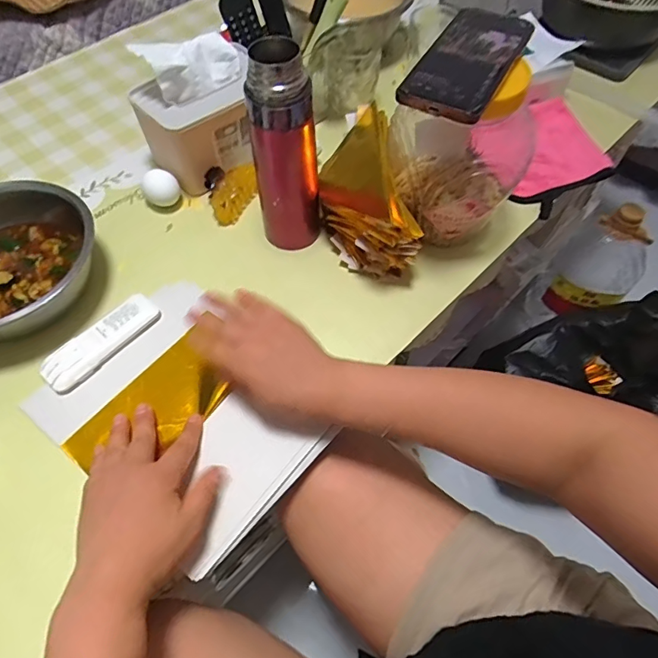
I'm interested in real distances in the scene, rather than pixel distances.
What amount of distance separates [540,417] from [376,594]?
22.8cm

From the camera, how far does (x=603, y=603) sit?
0.414m

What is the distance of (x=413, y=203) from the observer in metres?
0.510

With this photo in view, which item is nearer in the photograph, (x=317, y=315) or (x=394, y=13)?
(x=317, y=315)

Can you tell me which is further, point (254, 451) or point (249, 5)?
point (249, 5)

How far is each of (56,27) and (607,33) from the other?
116.4 centimetres

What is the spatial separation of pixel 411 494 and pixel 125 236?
0.446 m

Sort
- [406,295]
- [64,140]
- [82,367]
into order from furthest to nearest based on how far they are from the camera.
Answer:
[64,140] > [406,295] > [82,367]

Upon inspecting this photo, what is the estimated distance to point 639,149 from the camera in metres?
1.182

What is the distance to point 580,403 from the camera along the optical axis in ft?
1.130

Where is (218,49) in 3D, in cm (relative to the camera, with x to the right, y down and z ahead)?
(-13.5, -34.3, 58.0)

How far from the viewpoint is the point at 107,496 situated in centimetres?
36.8

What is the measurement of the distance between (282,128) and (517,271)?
625 millimetres

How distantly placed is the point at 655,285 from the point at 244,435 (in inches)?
55.50

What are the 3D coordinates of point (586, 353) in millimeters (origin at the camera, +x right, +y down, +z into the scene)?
(462, 43, 849)

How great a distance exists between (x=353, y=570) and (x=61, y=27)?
1343 millimetres

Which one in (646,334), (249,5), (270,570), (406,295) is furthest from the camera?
(646,334)

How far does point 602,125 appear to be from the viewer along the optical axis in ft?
2.379

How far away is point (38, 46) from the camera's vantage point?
1097mm

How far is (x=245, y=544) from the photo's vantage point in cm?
62.8

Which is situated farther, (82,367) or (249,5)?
(249,5)

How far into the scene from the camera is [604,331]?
0.832m

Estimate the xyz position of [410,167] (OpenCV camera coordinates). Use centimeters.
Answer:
(9.6, -19.0, 55.7)
